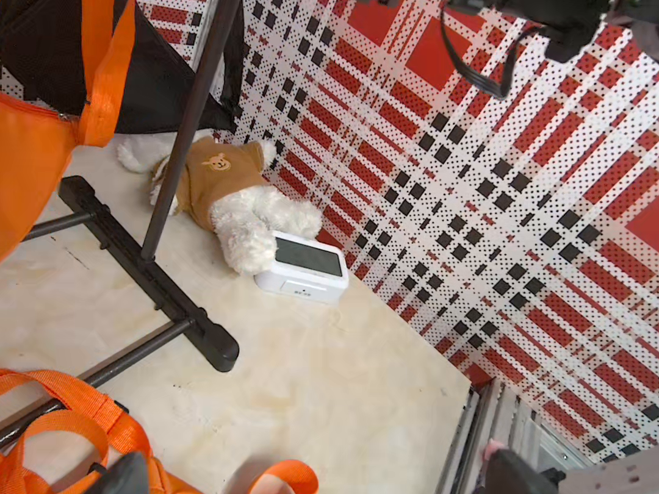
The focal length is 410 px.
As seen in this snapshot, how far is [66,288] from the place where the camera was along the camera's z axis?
43.9 centimetres

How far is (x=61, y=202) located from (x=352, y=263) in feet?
1.536

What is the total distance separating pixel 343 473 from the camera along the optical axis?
45.6 centimetres

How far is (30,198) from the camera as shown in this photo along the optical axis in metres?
0.340

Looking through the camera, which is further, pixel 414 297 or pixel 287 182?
pixel 287 182

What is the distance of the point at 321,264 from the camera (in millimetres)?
604

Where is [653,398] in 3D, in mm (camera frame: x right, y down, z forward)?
(456, 200, 599)

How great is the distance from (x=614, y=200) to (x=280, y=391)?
48.1 centimetres

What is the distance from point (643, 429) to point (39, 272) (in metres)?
0.824

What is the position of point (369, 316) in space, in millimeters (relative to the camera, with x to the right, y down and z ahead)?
(62, 103, 654)

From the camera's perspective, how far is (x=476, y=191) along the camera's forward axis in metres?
0.620

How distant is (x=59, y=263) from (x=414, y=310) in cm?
54.1

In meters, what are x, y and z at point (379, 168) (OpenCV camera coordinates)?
(0.082, -0.121, 0.682)

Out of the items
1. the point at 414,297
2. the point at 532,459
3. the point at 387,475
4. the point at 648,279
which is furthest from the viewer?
the point at 414,297

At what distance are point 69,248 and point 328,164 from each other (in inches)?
16.46

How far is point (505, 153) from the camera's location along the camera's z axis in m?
0.586

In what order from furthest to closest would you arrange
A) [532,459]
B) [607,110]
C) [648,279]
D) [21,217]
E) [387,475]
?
[532,459]
[648,279]
[607,110]
[387,475]
[21,217]

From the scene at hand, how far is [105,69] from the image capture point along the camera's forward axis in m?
0.308

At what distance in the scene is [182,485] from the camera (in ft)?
1.073

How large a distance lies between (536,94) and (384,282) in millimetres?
360

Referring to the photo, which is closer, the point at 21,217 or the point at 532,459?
the point at 21,217

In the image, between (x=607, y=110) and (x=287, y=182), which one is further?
(x=287, y=182)

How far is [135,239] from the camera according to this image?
0.528 metres
